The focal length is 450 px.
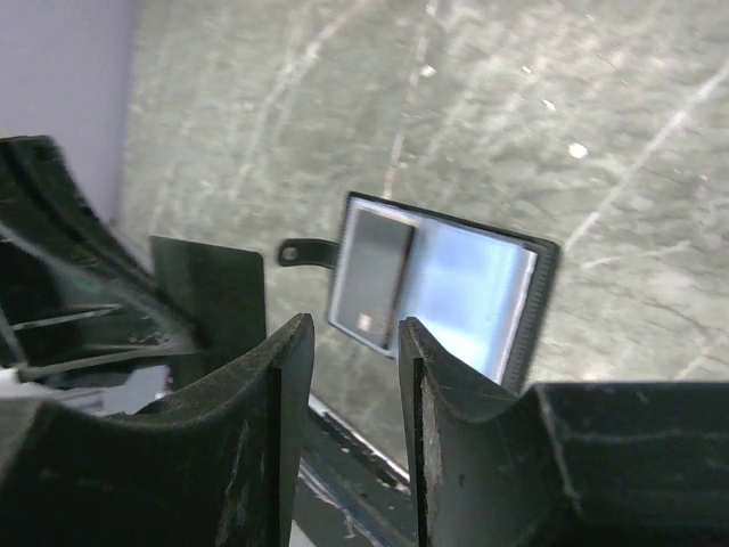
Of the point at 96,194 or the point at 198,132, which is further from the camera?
the point at 96,194

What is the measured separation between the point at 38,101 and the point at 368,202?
20.71 inches

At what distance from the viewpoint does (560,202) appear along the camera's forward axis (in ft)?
0.75

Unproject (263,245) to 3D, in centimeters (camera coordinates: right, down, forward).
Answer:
(-10.0, -2.3, 41.1)

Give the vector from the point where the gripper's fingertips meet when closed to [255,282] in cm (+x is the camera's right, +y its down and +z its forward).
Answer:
(-4.5, -1.2, 3.4)

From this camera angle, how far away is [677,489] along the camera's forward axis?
29mm

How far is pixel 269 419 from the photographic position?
0.09 metres

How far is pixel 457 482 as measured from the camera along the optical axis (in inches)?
2.29

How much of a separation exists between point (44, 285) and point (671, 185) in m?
0.28

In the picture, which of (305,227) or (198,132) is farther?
(198,132)

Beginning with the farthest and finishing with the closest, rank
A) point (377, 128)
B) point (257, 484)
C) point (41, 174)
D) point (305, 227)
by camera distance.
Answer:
point (305, 227), point (377, 128), point (41, 174), point (257, 484)

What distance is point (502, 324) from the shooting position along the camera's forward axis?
242 millimetres

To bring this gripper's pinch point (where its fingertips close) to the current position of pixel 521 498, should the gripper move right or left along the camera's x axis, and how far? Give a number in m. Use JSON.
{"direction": "right", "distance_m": 0.017}

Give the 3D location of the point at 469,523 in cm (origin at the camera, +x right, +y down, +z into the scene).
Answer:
(1.4, 3.6, 6.2)

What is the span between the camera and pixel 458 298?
0.26 metres

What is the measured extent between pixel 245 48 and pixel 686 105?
1.218 feet

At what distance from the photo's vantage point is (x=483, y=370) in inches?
9.86

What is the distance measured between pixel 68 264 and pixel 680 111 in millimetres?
271

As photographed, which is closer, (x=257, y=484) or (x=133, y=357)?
(x=257, y=484)

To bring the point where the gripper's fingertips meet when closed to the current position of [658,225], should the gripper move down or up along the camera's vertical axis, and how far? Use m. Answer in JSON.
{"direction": "up", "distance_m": 0.037}

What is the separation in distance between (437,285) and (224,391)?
0.651 feet

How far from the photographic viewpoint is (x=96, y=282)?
190mm

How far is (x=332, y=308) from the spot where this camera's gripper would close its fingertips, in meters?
0.19

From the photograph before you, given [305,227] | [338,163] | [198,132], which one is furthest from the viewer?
[198,132]

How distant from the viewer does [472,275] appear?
0.838ft

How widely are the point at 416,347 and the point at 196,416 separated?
0.06 metres

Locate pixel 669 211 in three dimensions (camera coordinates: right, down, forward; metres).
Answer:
(0.132, -0.026, 0.198)
